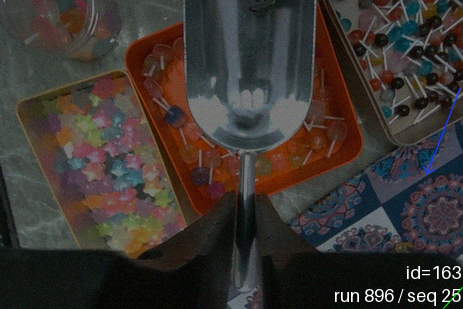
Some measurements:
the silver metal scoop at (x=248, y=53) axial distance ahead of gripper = 55 millimetres
